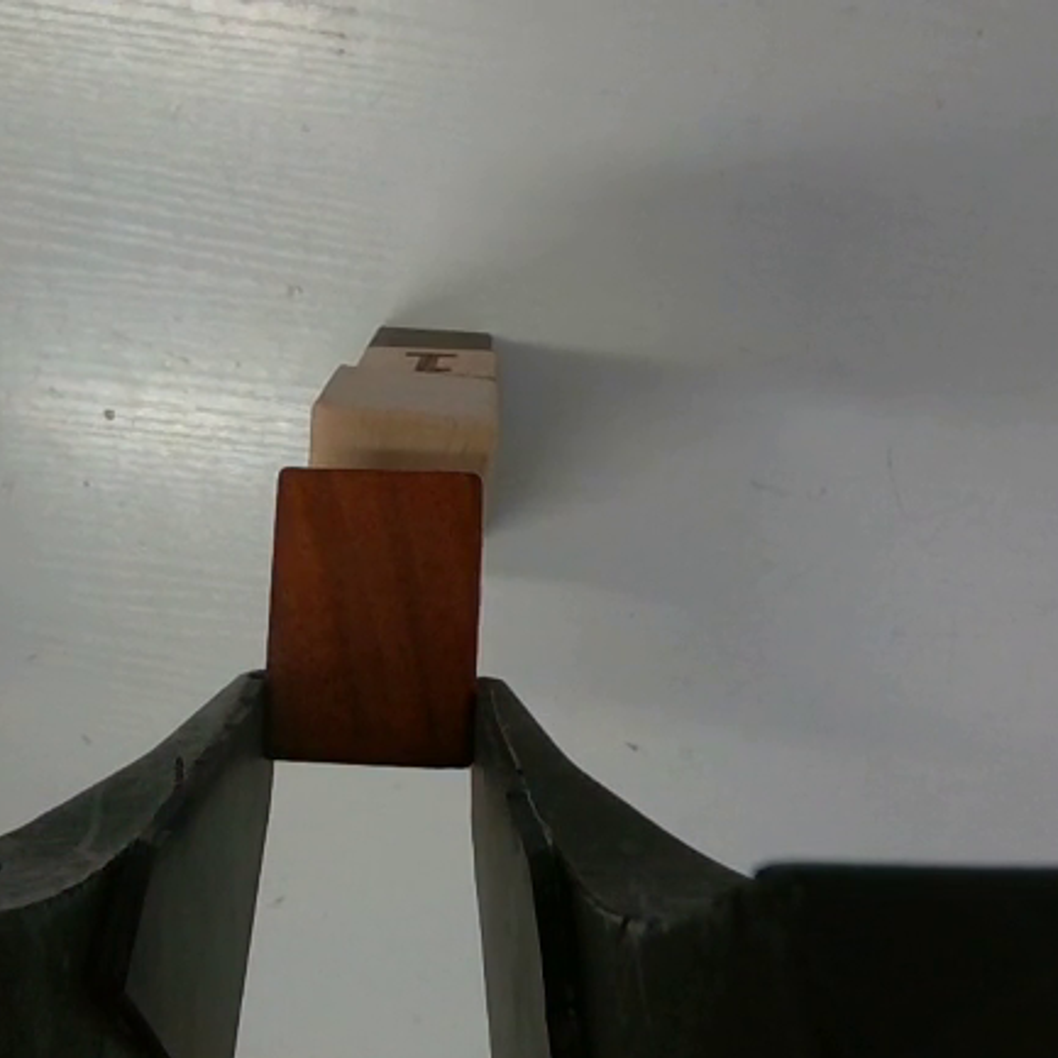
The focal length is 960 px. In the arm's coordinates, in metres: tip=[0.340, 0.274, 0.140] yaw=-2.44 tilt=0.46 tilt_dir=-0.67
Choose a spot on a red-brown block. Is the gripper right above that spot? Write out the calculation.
Red-brown block: at (372, 612)
Where the gripper would land: (371, 700)
Gap right in the image ~ 0.001 m
Gap up in the image ~ 0.017 m
Image right, in the arm's axes = (cos(yaw), sin(yaw)) = (cos(-2.44), sin(-2.44)) = (-0.764, -0.645)
Image up, in the arm's axes = (-sin(yaw), cos(yaw)) = (0.645, -0.764)
Move = gap right * image right + gap up * image up = 0.001 * (-0.764, -0.645) + 0.017 * (0.645, -0.764) = (0.010, -0.014) m
New position = tip + move = (0.340, 0.274) + (0.010, -0.014) = (0.350, 0.260) m
Length of the move = sqrt(0.010**2 + (-0.014)**2) = 0.017 m
Lined up (within 0.02 m)? 0.017 < 0.02, so yes
